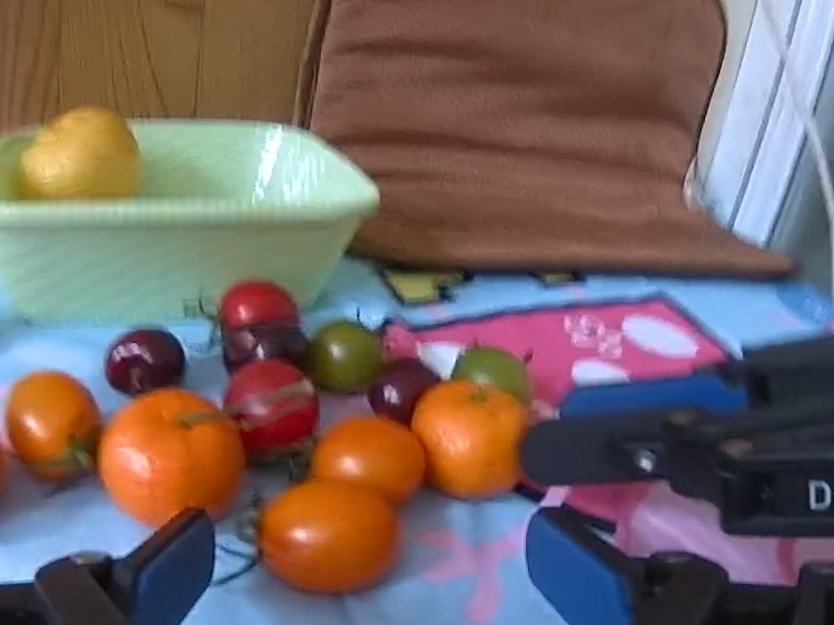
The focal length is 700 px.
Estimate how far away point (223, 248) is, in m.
0.257
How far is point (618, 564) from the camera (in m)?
0.110
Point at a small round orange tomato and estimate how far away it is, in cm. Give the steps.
Position in the image: (329, 536)
Edges: (257, 531), (400, 543)
Size in the image = sqrt((400 - 257)^2 + (543 - 531)^2) = 144 px
Actual size: about 3.6 cm
Distance = focal length * actual size / size in the image = 700 * 3.6 / 144 = 17.5 cm
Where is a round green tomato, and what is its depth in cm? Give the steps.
Position in the image: (344, 355)
Edges: (308, 352), (382, 360)
Size in the image = sqrt((382 - 308)^2 + (360 - 352)^2) = 74 px
Actual size: about 2.6 cm
Distance = focal length * actual size / size in the image = 700 * 2.6 / 74 = 24.6 cm
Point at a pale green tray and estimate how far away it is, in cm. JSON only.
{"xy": [168, 250], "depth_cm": 24.8}
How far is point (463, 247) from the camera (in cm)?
36.8
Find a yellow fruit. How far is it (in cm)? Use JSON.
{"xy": [84, 156], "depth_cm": 30.3}
